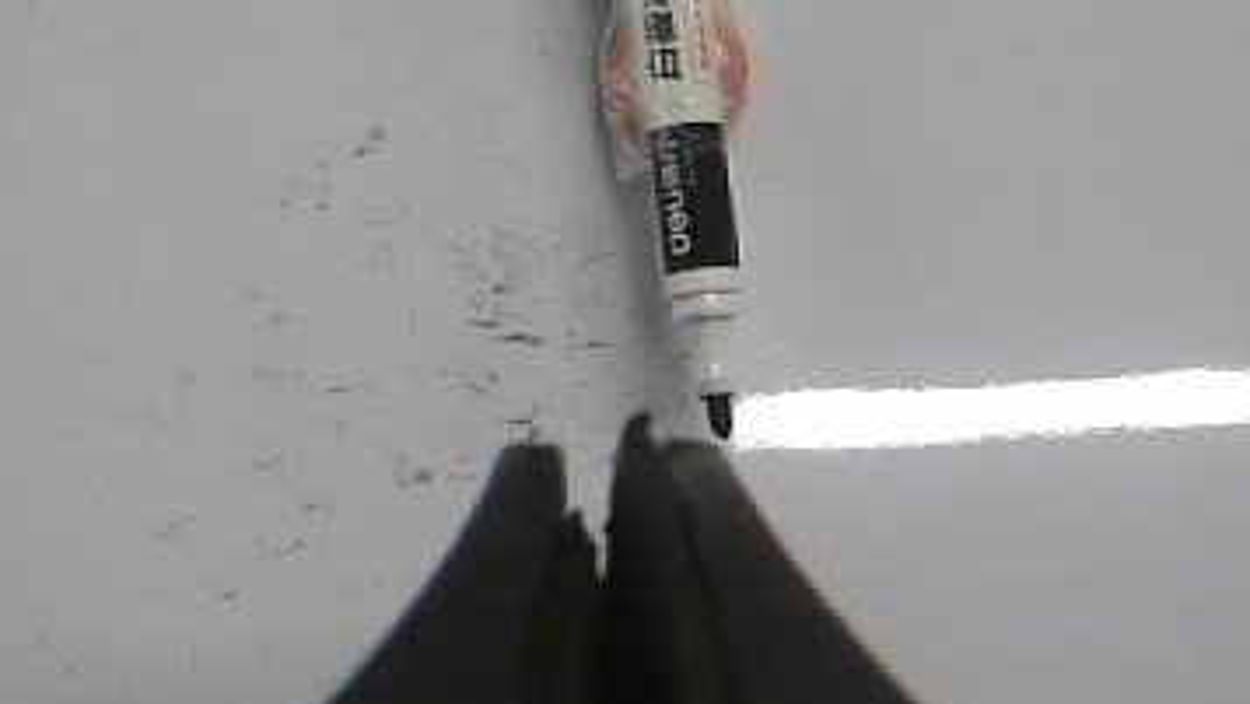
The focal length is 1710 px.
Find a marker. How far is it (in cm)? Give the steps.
Position in the image: (674, 57)
Endpoints: (602, 86), (746, 79)
Apparent size = sqrt((746 - 602)^2 + (86 - 79)^2) = 144 px
Real size ≈ 2.8 cm
Depth = focal length * real size / apparent size = 1710 * 2.8 / 144 = 33.2 cm
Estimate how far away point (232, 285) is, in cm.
34.1
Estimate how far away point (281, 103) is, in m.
0.35
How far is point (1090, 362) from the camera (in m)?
0.34
